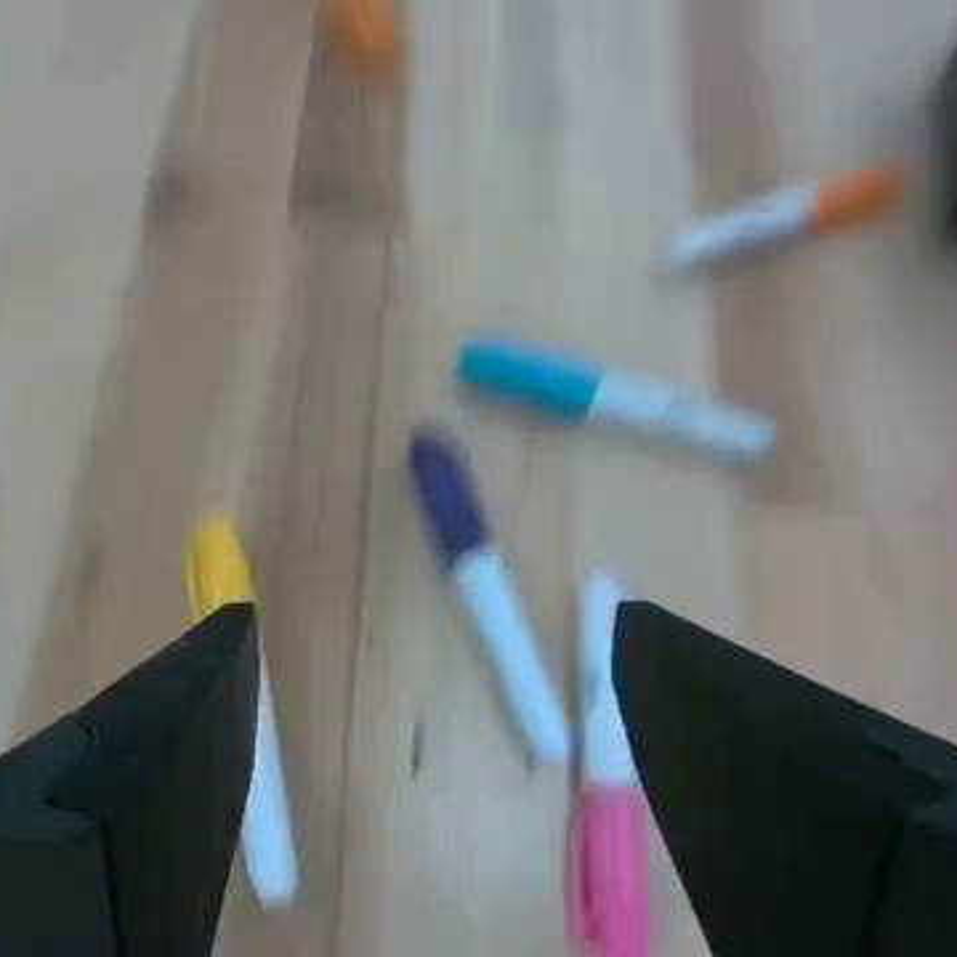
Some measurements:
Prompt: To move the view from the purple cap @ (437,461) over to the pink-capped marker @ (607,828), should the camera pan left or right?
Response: right

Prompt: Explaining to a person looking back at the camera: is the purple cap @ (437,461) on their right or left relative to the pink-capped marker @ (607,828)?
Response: right

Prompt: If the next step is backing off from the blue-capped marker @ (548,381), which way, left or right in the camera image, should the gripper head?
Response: left

